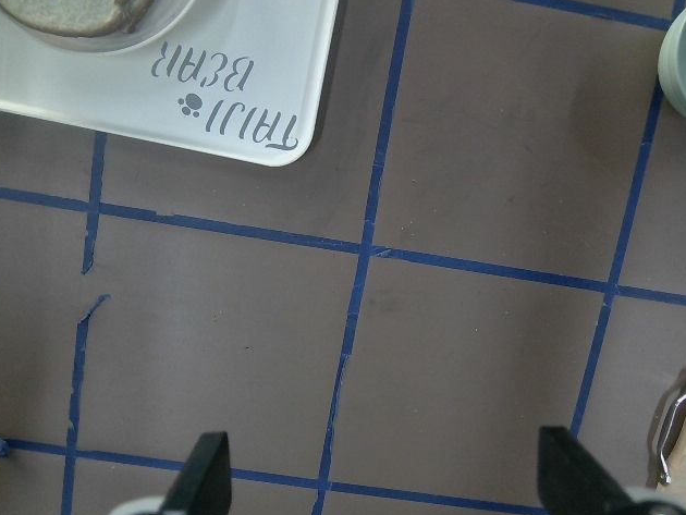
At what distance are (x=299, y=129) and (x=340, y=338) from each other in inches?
7.70

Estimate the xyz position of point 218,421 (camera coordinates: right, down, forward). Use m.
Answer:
(-0.120, 0.158, 0.486)

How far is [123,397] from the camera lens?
477mm

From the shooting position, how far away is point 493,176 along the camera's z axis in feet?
1.493

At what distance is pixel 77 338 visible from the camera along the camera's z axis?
464mm

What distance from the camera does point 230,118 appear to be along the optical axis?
0.439m

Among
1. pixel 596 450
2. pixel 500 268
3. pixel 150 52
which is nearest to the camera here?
pixel 150 52

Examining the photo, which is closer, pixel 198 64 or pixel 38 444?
pixel 198 64

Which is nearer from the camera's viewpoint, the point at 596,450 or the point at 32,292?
the point at 32,292

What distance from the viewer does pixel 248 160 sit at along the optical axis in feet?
1.433

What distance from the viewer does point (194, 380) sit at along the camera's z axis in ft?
1.566

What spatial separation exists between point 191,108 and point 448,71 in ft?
0.742

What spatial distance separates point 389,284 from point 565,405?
21.5 centimetres

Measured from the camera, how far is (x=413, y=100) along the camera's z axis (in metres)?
0.442

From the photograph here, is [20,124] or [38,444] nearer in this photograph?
[20,124]

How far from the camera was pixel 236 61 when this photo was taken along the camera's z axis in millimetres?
432

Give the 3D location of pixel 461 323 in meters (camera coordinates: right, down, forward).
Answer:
(0.112, 0.063, 0.478)

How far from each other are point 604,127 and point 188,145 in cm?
37.0

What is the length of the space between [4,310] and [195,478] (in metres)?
0.435

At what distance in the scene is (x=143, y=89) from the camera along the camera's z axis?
43.3cm

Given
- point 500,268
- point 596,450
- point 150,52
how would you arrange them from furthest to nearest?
point 596,450
point 500,268
point 150,52

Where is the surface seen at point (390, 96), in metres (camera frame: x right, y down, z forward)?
(0.042, -0.142, 0.441)

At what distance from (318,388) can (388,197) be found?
19.3 centimetres
